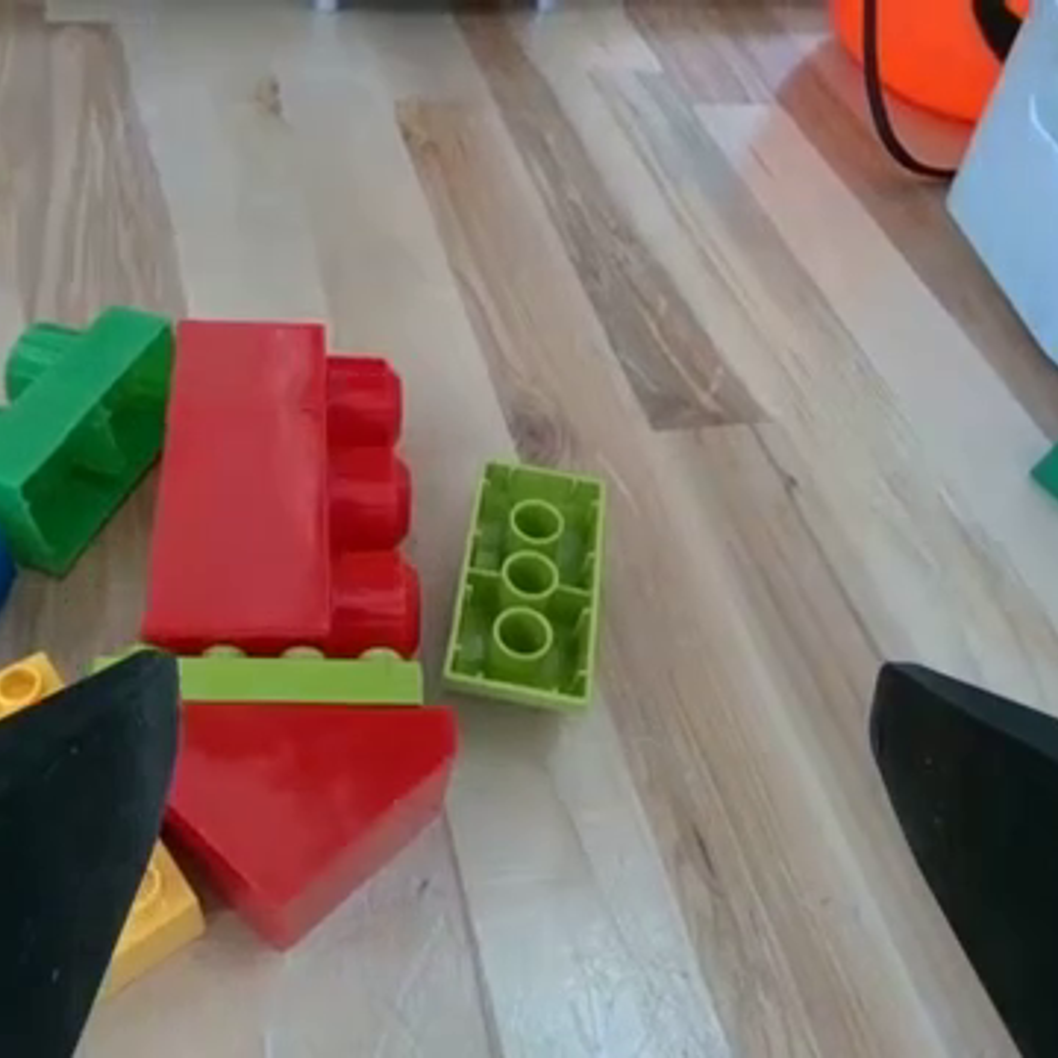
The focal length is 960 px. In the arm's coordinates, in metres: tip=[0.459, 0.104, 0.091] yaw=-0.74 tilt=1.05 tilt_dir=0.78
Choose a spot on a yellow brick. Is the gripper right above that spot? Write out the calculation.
Yellow brick: at (163, 921)
Spot straight below the gripper: (450, 956)
Offset right in the picture ≈ -0.053 m
Offset up in the picture ≈ -0.001 m
Picture right, in the arm's axes = (cos(yaw), sin(yaw)) = (cos(-0.74), sin(-0.74)) = (0.738, -0.674)
Picture up, in the arm's axes = (-sin(yaw), cos(yaw)) = (0.674, 0.738)
Move = offset right × picture right + offset up × picture up = -0.053 × (0.738, -0.674) + (-0.001) × (0.674, 0.738) = (-0.040, 0.035) m
New position = tip + move = (0.459, 0.104) + (-0.040, 0.035) = (0.419, 0.139) m
Length of the move = √((-0.040)² + 0.035²) = 0.053 m
Lined up (within 0.02 m)? 0.053 ≥ 0.02, so no
